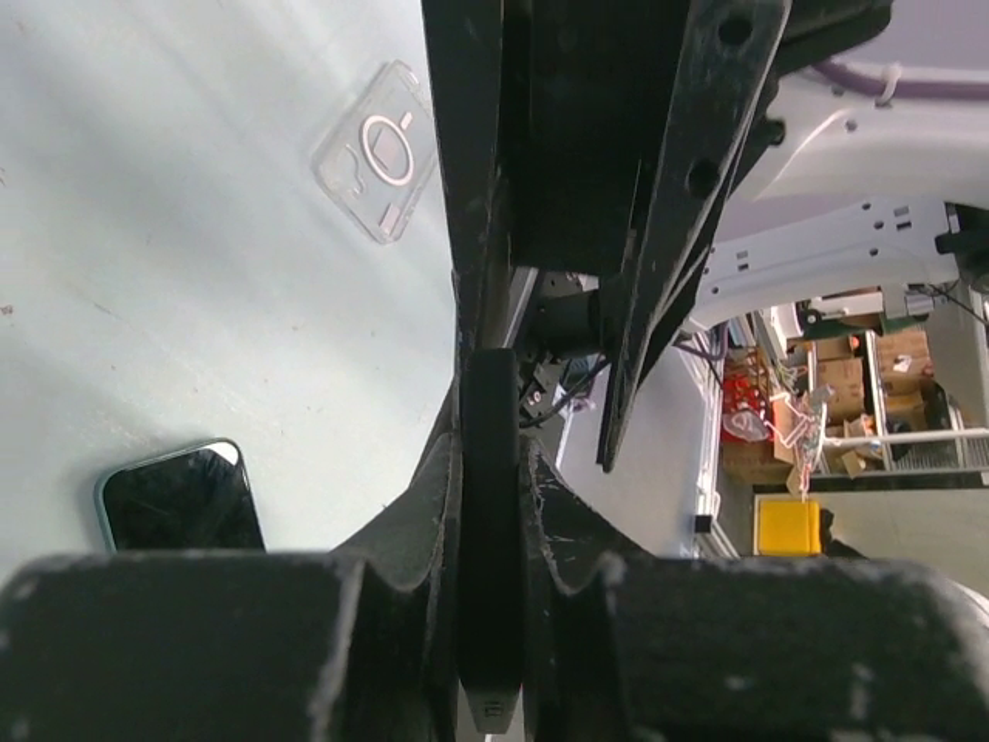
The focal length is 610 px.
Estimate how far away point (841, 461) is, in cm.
424.0
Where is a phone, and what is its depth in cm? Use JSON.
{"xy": [187, 498], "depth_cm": 29.7}
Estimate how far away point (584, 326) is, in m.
0.564
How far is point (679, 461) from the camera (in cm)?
89.4
